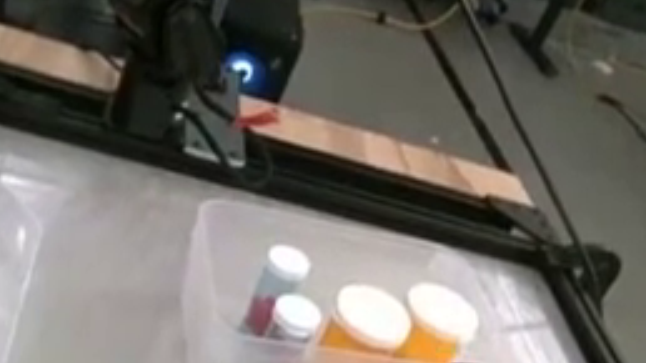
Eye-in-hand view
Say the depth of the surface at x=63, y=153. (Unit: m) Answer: 0.60
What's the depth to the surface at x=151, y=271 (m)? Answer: 0.52
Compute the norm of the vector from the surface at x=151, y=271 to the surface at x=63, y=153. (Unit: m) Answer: 0.14
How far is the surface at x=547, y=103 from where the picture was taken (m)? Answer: 3.94
